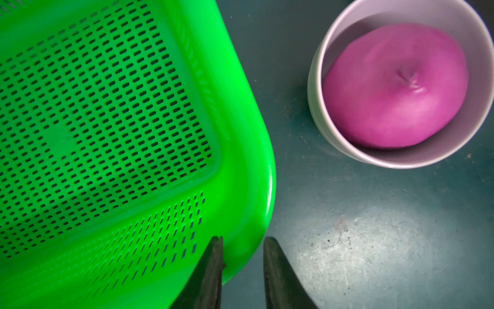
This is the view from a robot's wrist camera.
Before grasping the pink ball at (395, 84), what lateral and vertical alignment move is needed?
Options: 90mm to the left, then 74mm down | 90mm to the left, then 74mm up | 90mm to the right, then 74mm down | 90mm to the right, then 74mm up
90mm to the right, then 74mm up
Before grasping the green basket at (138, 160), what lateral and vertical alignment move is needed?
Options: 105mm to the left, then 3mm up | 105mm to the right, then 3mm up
105mm to the left, then 3mm up
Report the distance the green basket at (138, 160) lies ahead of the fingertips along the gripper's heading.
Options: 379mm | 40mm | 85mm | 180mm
85mm
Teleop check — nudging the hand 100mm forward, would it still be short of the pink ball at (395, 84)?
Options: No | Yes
No
